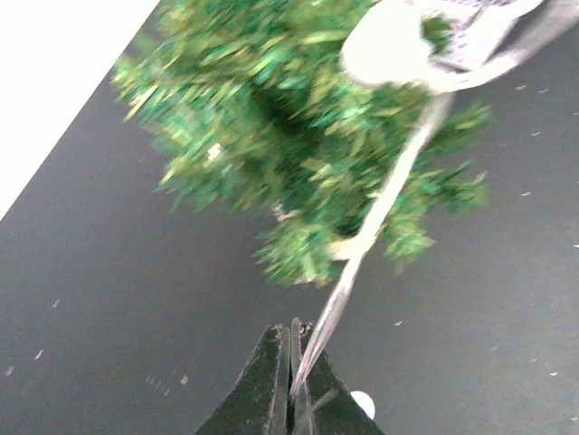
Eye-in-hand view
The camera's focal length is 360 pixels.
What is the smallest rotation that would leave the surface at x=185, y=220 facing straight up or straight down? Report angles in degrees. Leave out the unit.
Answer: 0
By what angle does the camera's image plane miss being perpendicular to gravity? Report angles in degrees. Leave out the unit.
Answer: 29
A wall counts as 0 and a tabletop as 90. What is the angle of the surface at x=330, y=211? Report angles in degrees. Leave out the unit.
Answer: 29
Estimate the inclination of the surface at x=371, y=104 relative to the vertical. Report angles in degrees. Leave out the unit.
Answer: 26
